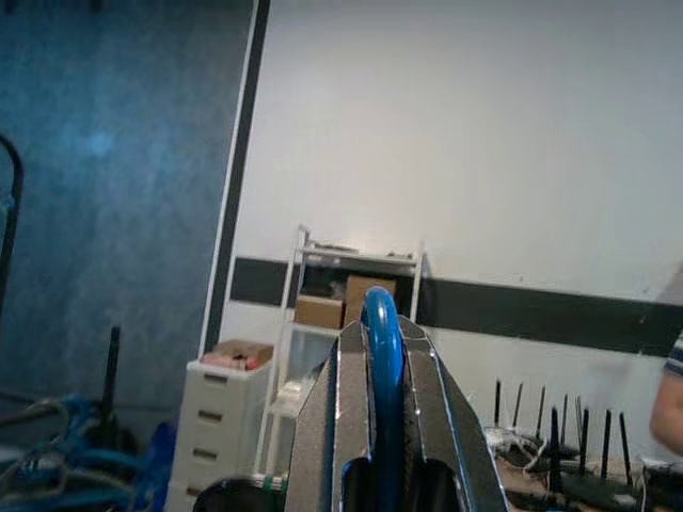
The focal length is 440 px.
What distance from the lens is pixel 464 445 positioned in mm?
69

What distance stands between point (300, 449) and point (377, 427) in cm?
1.5

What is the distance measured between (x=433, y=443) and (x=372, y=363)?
0.02m

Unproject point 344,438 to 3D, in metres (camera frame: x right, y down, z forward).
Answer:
(0.000, 0.029, 0.068)

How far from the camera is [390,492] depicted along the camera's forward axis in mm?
78

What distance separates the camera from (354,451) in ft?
0.22

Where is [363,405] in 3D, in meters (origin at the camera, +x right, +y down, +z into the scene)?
(0.003, 0.026, 0.073)

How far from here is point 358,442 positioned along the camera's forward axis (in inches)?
2.65

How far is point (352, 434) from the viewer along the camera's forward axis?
6.8 centimetres

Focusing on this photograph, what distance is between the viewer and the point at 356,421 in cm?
7.1

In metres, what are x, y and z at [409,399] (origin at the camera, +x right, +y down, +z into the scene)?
(0.012, 0.026, 0.078)

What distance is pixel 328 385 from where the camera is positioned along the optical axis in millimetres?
81

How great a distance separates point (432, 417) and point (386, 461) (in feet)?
0.04

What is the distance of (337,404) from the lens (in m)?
0.07

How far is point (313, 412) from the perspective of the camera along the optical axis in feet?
0.25
